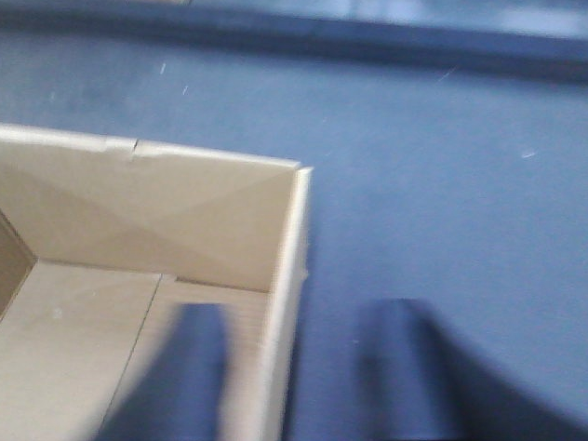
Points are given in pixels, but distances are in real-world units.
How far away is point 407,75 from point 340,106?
14.4cm

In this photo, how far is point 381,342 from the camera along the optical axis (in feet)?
0.304

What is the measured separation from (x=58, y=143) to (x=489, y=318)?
1.491 ft

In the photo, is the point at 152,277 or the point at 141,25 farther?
the point at 141,25

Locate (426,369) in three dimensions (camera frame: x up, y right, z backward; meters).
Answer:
(-0.027, 0.024, -0.085)

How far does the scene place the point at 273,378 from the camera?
0.798 feet

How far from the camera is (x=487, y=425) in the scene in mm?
72

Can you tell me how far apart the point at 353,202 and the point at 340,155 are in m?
0.086

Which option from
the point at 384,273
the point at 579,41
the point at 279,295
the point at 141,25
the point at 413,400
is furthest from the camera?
the point at 141,25

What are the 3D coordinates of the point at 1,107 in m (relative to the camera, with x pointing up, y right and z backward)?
(0.184, -0.474, -0.742)

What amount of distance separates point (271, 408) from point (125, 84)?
0.677m

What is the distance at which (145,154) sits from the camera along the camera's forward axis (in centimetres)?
37.6

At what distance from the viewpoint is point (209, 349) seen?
8.9 cm

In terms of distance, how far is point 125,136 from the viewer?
0.700 m

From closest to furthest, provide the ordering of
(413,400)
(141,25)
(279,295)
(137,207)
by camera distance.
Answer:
(413,400) → (279,295) → (137,207) → (141,25)

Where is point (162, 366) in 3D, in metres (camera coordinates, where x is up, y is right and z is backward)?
(-0.027, -0.024, -0.085)

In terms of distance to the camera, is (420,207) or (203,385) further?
(420,207)

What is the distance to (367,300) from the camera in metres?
0.510

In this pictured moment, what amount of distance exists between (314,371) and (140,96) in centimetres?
54.4

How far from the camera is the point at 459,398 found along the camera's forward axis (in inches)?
3.10

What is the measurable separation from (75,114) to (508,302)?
0.678m

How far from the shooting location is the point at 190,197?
406mm
